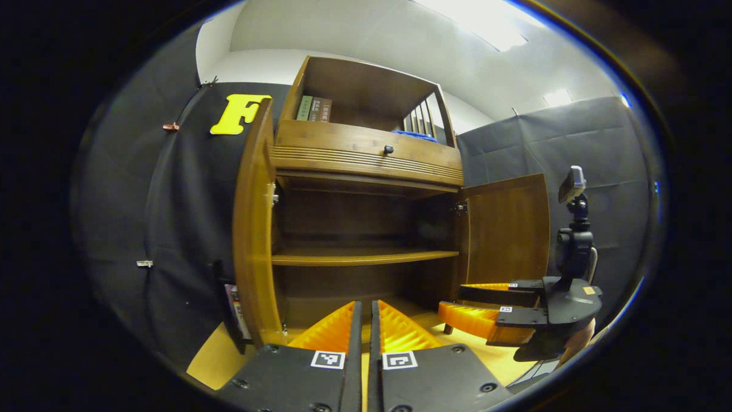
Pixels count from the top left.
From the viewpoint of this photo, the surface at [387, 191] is 74.5 centimeters away.
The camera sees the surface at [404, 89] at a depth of 72.6 centimeters.
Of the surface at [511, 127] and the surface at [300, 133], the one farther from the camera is the surface at [511, 127].
